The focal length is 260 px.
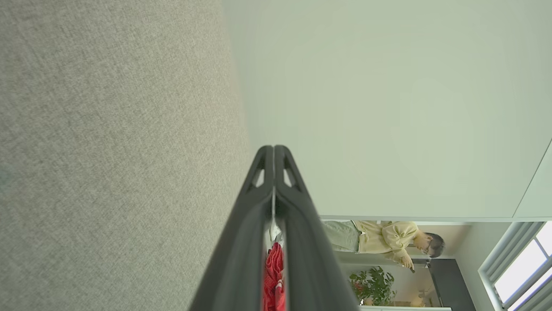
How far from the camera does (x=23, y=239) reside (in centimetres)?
10.9

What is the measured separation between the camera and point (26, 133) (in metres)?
0.105

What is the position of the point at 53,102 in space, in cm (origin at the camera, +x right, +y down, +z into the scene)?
(-10.6, -2.5, 11.3)

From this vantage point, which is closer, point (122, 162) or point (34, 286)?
point (34, 286)

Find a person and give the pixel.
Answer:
(383, 236)

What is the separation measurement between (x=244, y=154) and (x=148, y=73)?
0.261 metres

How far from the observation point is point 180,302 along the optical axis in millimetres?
228

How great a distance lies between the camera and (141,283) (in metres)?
0.181

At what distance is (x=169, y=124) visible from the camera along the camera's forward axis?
0.197m

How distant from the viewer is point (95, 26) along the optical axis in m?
0.129

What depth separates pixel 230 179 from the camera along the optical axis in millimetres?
348

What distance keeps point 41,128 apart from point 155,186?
0.085m

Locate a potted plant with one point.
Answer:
[372,283]

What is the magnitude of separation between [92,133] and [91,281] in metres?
0.085

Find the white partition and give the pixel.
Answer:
(403, 89)

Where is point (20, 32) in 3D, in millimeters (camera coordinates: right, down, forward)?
(-109, -53, 97)

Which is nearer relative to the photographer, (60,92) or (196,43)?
(60,92)

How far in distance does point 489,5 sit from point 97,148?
0.688 metres

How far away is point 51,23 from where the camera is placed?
0.108m

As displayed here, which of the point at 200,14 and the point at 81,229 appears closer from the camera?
the point at 81,229
